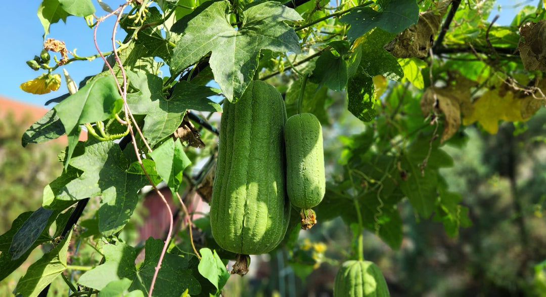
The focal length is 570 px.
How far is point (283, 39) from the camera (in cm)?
73.9
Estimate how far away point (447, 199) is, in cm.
145.9
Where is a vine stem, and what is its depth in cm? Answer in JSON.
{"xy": [360, 223], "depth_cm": 122.2}
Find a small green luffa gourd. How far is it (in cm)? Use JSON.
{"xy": [305, 164], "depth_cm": 79.4}
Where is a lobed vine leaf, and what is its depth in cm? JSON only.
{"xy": [104, 184], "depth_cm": 76.4}
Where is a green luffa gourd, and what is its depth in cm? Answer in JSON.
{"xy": [251, 174], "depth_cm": 79.4}
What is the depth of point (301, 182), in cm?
78.9
